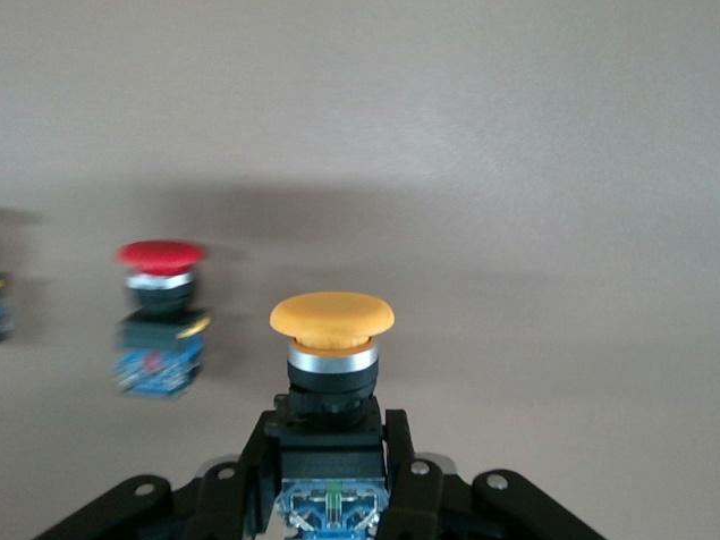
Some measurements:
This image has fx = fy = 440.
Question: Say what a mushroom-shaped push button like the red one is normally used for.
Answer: It is normally pressed by hand to control a machine, often to stop it.

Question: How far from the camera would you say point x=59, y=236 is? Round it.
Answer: 24 cm

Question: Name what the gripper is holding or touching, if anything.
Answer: A yellow-topped push button

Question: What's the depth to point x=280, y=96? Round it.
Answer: 23 cm

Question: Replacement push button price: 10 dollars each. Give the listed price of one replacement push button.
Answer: 10 dollars

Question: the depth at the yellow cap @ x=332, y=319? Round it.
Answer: 14 cm

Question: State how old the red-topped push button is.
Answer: Can't tell from the photo

